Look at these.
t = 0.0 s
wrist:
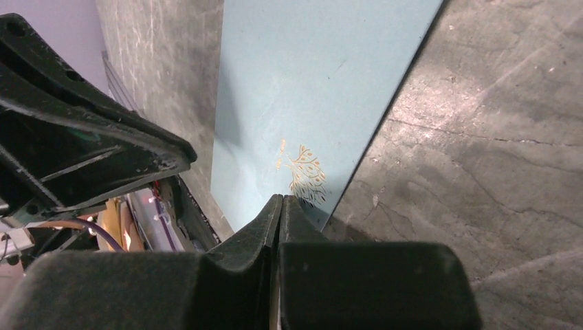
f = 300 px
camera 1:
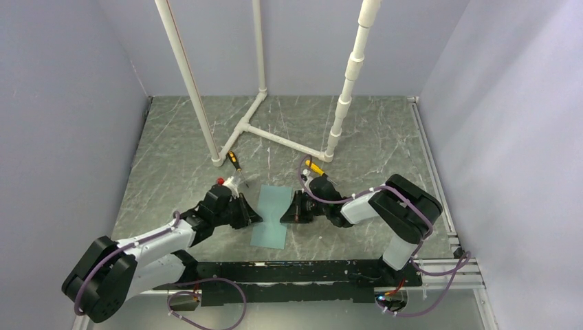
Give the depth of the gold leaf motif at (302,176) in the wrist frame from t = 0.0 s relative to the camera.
About 14.0 centimeters.
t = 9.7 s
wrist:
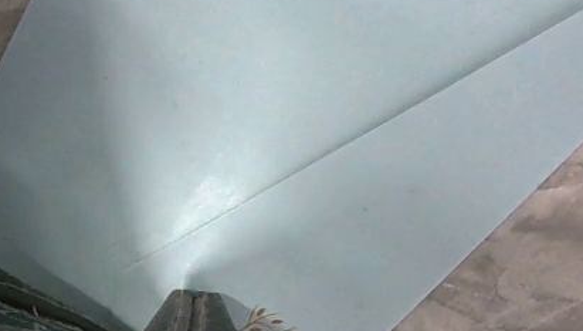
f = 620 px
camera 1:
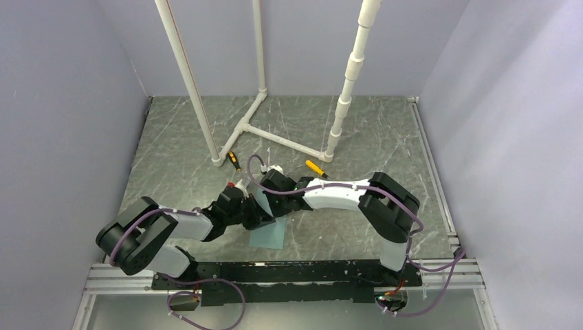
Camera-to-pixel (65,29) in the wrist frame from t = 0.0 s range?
About 50.2 centimeters.
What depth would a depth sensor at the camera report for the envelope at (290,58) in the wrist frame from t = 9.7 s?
About 13.2 centimeters.
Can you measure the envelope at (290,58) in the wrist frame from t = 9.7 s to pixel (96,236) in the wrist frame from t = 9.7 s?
About 6.4 centimeters.
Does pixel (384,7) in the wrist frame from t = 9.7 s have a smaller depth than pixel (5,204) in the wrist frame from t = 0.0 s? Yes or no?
Yes.
